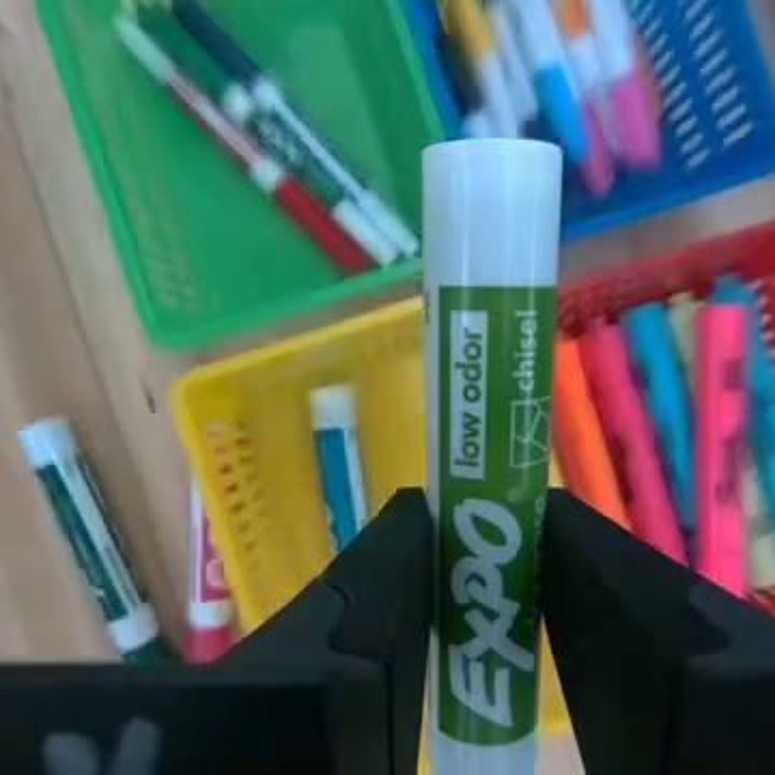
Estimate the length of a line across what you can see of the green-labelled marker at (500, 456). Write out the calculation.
Physical size ~ 1.5 cm
Edge pixels: (429, 456), (547, 456)
Apparent size = 547 - 429 = 118 px
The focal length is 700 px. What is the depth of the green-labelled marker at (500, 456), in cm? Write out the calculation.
Depth = focal length * physical size / apparent size = 700 * 1.5 / 118 = 8.9 cm
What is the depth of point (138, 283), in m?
0.22
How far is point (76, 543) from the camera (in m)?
0.26
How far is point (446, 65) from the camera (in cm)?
28.0
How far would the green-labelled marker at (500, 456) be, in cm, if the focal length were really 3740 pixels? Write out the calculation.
Depth = focal length * physical size / apparent size = 3740 * 1.5 / 118 = 47.5 cm
